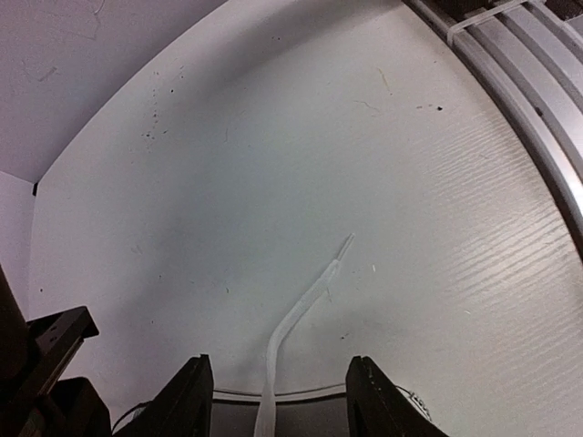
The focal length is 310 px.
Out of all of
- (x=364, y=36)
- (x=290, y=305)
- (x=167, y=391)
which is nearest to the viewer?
(x=167, y=391)

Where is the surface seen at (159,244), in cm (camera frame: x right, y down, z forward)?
(-11.3, 2.9, 26.7)

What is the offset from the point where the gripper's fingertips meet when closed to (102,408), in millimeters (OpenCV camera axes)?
(-65, 18, -12)

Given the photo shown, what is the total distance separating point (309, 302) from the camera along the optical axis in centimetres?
18.7

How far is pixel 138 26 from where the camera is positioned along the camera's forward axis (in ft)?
1.187

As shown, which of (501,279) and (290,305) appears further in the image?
(290,305)

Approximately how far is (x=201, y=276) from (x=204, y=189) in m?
0.073

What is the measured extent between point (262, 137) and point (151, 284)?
0.163m

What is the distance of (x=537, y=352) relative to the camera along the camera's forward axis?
11.5cm

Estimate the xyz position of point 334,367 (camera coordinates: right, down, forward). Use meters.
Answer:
(0.030, 0.092, 0.167)

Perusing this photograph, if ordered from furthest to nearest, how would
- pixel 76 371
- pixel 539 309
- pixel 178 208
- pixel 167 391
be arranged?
pixel 76 371 → pixel 178 208 → pixel 539 309 → pixel 167 391

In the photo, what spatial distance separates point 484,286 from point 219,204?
0.195 meters

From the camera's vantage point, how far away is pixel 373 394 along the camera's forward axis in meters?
0.069

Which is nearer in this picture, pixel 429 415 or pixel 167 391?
pixel 167 391

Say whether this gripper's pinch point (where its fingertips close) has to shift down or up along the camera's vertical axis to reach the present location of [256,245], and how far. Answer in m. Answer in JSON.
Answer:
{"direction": "up", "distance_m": 0.029}

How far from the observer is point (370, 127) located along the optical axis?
199 mm

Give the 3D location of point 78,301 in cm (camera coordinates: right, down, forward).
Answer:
(-25.7, 11.2, 32.1)

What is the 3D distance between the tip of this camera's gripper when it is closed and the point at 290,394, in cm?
10.3

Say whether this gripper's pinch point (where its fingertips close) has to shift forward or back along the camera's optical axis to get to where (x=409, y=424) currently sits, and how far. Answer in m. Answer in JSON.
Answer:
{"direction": "back", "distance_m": 0.039}

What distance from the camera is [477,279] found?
0.144 metres

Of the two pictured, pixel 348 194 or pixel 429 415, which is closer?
pixel 429 415

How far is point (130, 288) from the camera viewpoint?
0.273m

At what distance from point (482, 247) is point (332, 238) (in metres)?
0.091

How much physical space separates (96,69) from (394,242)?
0.499 m

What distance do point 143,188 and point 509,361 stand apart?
1.115 ft

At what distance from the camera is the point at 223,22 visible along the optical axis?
32.8cm

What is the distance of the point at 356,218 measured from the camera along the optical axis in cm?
18.8
